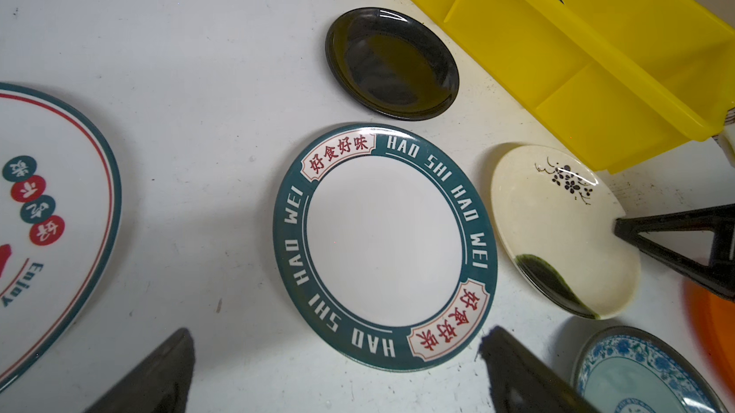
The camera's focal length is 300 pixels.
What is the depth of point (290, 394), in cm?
18.5
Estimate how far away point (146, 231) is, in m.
0.205
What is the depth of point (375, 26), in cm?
33.8
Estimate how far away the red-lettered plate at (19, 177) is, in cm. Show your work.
Physical size ≈ 17.3 cm
Edges: (19, 86), (19, 375)
Apparent size = 375 - 86 = 289 px
Depth = focal length · physical size / apparent size = 300 · 17.3 / 289 = 18.0 cm
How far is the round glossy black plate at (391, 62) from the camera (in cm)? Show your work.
Physical size ≈ 14.7 cm
Edges: (333, 22), (450, 105)
Apparent size = √((450 - 333)² + (105 - 22)²) = 143 px
Depth = focal length · physical size / apparent size = 300 · 14.7 / 143 = 30.8 cm
